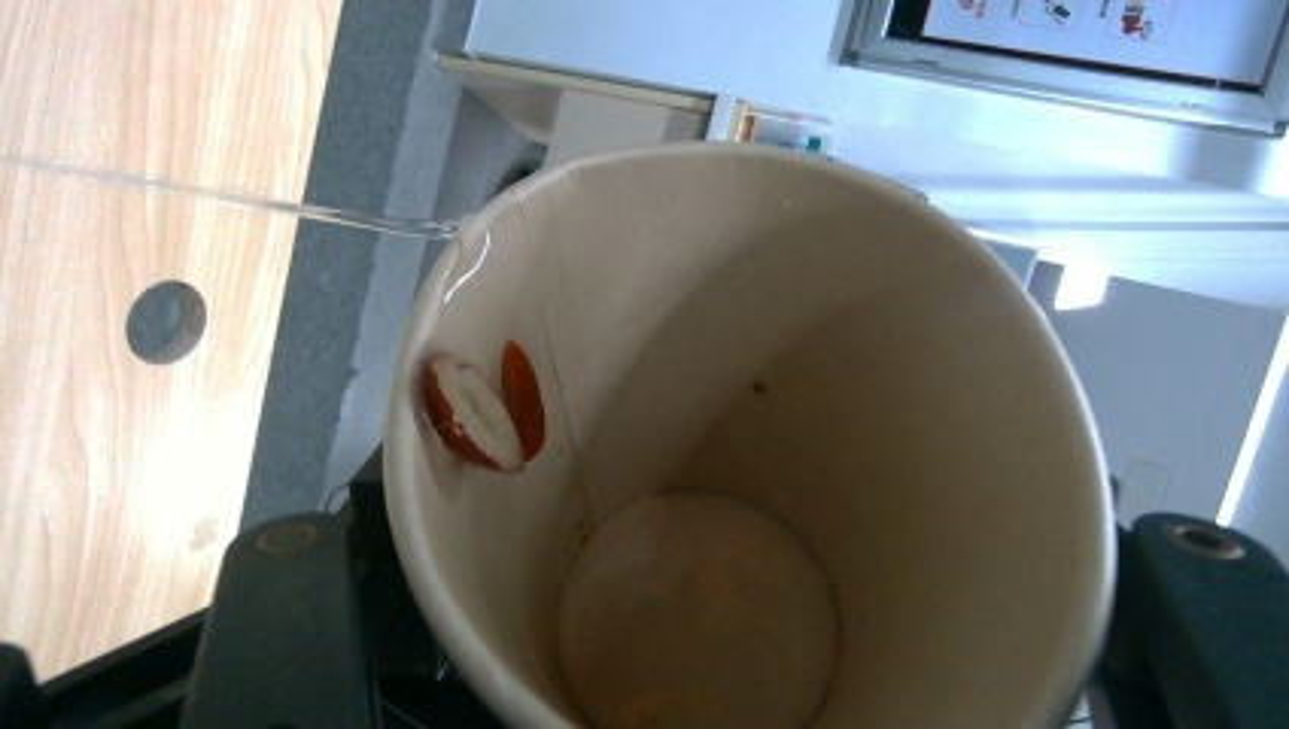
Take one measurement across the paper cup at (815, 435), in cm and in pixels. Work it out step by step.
Physical size ≈ 7.5 cm
Endpoints: (387, 435), (1095, 435)
Size in pixels = 1095 - 387 = 708 px
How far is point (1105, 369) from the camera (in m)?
2.053
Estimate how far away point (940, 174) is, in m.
1.499
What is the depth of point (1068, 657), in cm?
6.0
